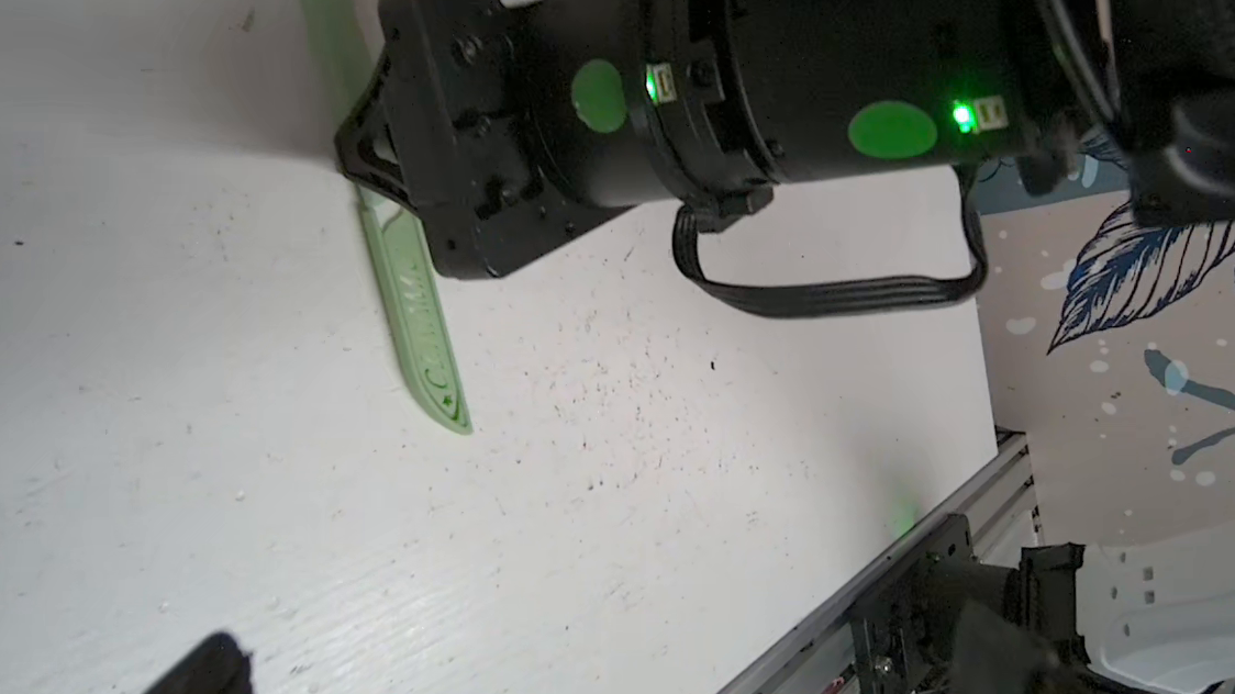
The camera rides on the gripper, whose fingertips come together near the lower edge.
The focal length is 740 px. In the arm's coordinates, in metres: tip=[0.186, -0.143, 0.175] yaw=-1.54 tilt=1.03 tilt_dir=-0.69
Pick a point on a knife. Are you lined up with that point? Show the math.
Knife: pixel (424, 326)
Going straight down, the gripper lands at: (166, 534)
Gap right in the picture ≈ 0.078 m
Gap up in the picture ≈ 0.061 m
Picture right, in the arm's axes = (cos(yaw), sin(yaw)) = (cos(-1.54), sin(-1.54)) = (0.031, -1.000)
Picture up, in the arm's axes = (-sin(yaw), cos(yaw)) = (1.000, 0.031)
Move = gap right × picture right + gap up × picture up = 0.078 × (0.031, -1.000) + 0.061 × (1.000, 0.031) = (0.063, -0.076) m
New position = tip + move = (0.186, -0.143) + (0.063, -0.076) = (0.249, -0.219) m
Length of the move = √(0.063² + (-0.076)²) = 0.099 m
Lined up (within 0.02 m)? 0.099 ≥ 0.02, so no
